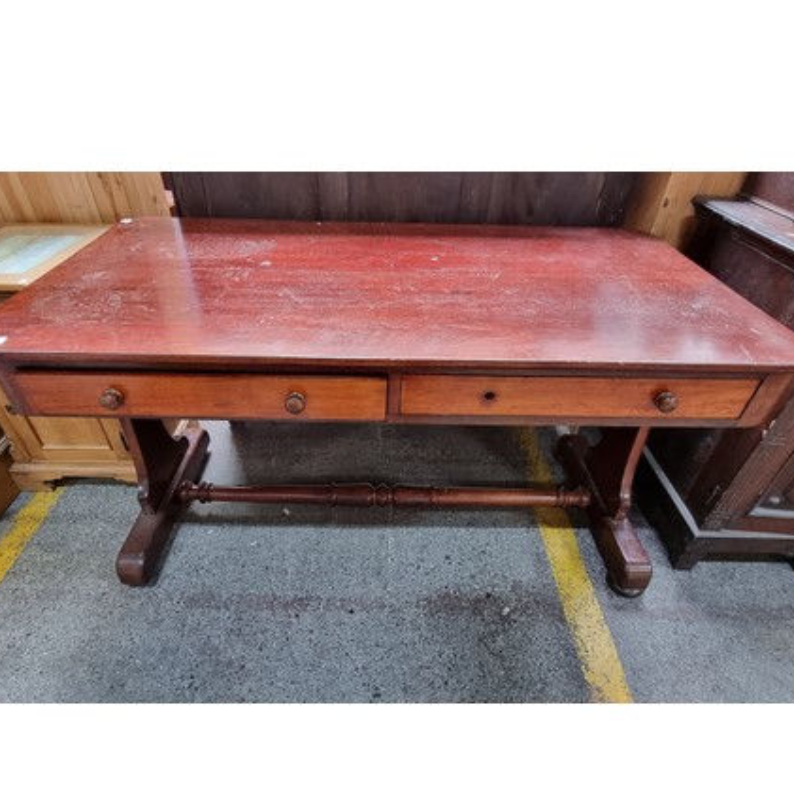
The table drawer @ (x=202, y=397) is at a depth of 101.1 cm.
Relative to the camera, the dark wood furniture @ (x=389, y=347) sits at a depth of 96.4 cm.
